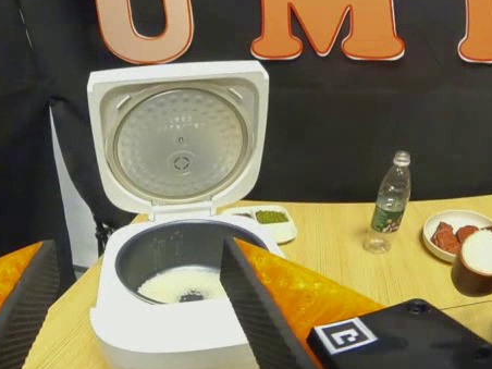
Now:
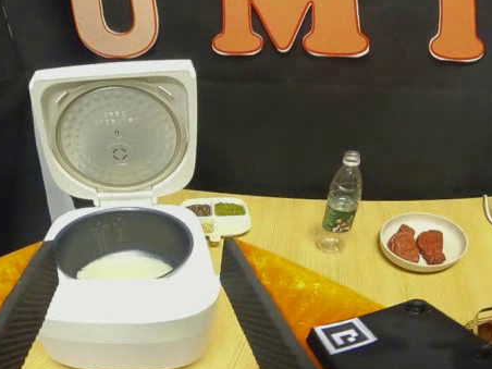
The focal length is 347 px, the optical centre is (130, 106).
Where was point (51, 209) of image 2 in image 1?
[70, 223]
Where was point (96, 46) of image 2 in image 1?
[123, 51]
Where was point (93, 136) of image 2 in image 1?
[153, 144]
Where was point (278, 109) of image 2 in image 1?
[317, 113]
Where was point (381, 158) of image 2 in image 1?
[415, 159]
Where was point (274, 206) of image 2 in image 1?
[315, 211]
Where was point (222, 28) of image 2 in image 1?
[261, 32]
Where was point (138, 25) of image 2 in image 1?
[171, 29]
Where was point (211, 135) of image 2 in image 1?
hidden
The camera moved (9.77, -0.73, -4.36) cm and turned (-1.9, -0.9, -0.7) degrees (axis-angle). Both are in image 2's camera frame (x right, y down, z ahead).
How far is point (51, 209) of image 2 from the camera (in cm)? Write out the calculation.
Match in image 1: (70, 223)
Lens distortion: too large to triangulate
Depth ≈ 133.7 cm
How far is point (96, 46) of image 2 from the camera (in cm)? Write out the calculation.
Match in image 1: (123, 51)
Lens distortion: too large to triangulate
Depth ≈ 99.7 cm
